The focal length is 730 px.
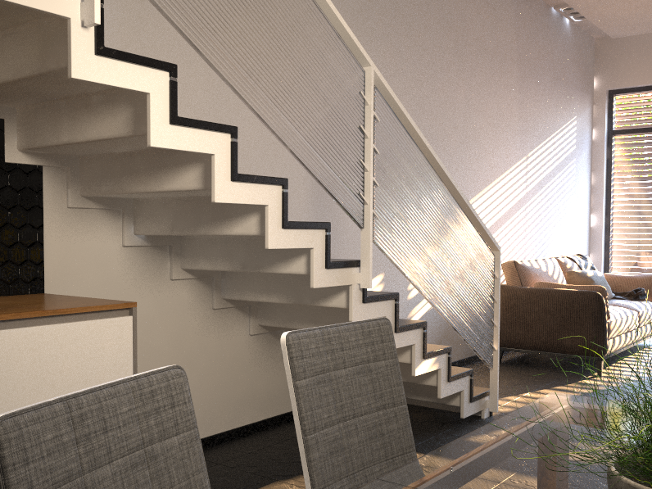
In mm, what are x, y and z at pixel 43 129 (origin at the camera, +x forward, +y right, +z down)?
(2767, -1088, -445)

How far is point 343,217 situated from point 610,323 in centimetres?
264

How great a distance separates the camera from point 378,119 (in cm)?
334

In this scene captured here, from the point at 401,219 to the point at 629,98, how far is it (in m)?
6.69

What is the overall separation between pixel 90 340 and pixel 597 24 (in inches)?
287

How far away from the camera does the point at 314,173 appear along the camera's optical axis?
2.96 meters

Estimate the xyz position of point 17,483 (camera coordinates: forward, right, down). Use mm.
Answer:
(852, -373, 289)

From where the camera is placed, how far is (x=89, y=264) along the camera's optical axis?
10.5 ft

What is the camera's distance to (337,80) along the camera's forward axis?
3.08 m

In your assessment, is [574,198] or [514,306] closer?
[514,306]

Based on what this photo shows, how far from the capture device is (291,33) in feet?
9.26

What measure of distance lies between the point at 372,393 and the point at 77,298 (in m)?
1.43

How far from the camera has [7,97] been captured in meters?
2.65

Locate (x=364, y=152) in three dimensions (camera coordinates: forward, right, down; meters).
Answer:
(3.25, 0.17, -0.41)

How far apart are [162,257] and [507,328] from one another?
145 inches

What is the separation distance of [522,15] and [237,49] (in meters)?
5.38

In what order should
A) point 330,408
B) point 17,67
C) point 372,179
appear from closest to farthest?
point 330,408 < point 17,67 < point 372,179

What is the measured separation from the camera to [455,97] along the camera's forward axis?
240 inches

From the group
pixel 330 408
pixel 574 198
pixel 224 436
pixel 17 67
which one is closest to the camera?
pixel 330 408

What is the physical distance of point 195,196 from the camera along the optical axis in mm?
3113

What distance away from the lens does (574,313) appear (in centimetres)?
596

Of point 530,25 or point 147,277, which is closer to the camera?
point 147,277

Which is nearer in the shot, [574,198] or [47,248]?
[47,248]
